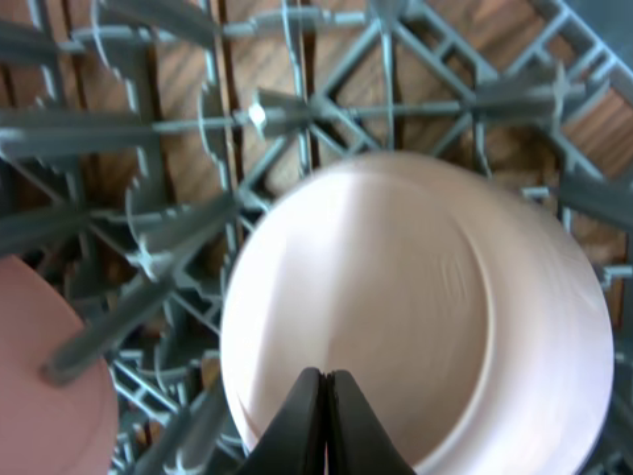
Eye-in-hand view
> Which is closer to where the photo was taken from, point (309, 86) or the small pale pink bowl located at (408, 304)?
the small pale pink bowl located at (408, 304)
> Which is closer to where the photo was taken from, point (423, 412) or point (599, 205)?
point (423, 412)
> Which is closer to where the photo was taken from, point (538, 404) or point (137, 391)?
point (538, 404)
